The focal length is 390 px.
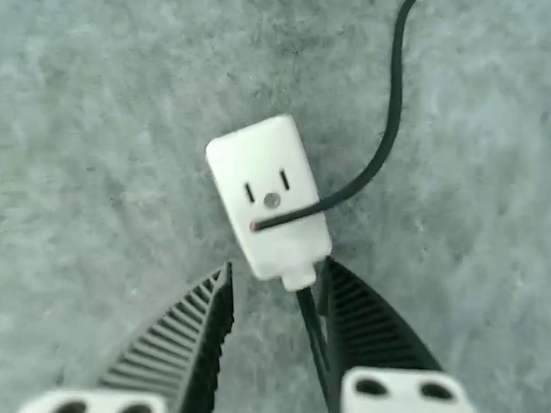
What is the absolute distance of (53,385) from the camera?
14.2cm

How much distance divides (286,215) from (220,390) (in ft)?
0.230

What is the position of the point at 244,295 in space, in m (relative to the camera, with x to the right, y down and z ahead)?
(-0.011, 0.033, 0.145)

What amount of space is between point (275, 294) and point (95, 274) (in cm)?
6.8

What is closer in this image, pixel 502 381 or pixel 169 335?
pixel 169 335

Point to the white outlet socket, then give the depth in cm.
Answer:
[266, 193], 12.8 cm

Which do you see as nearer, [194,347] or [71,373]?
[194,347]

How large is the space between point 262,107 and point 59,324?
11.1cm

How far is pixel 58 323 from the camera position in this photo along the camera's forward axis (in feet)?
0.470

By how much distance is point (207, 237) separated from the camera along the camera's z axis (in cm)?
14.7

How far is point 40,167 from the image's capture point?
14.7 cm

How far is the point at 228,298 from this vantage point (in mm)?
116

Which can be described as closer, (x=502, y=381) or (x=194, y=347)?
(x=194, y=347)

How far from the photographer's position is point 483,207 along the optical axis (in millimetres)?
149

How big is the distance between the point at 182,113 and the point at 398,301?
0.109 m

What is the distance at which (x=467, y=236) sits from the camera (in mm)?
149

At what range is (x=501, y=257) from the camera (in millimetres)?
149

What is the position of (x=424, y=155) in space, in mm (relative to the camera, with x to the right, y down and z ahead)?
(58, -20, 150)
